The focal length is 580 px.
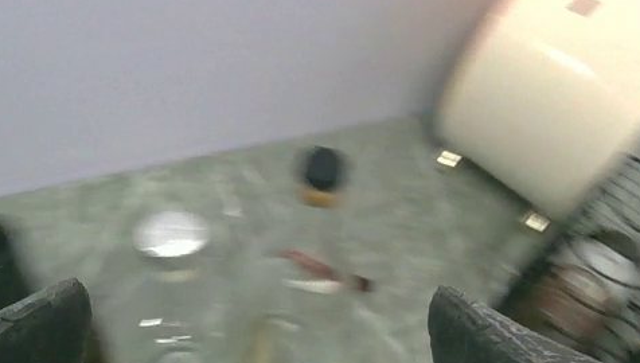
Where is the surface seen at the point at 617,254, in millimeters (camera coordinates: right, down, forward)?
(283, 71, 567)

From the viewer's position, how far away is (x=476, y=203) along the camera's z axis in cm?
69.7

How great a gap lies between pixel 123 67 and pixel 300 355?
1.054ft

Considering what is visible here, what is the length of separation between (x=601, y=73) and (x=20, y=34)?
0.505 m

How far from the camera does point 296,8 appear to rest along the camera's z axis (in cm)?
59.8

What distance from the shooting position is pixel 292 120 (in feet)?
2.313

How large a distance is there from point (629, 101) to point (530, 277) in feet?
0.609

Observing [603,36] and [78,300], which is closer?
[78,300]

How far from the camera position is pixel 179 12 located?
1.785 ft

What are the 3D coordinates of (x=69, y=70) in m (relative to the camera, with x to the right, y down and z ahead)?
(-0.234, -0.103, 0.534)

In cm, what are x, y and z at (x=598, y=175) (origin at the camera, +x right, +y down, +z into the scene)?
(25.5, -0.4, 55.0)

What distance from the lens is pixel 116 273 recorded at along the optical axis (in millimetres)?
548

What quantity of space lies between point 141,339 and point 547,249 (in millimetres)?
427

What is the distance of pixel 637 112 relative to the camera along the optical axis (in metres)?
0.517

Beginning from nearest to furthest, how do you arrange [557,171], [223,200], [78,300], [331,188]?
[78,300]
[331,188]
[557,171]
[223,200]

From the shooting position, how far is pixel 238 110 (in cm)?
65.7

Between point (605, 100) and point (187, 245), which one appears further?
point (605, 100)

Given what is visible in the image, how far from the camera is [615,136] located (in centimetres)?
53.0

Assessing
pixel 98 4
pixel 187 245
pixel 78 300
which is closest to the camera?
pixel 78 300

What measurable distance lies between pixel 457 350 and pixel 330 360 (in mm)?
422

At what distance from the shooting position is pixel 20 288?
0.237 meters

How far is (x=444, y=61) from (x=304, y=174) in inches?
18.46

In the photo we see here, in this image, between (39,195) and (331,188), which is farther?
(39,195)
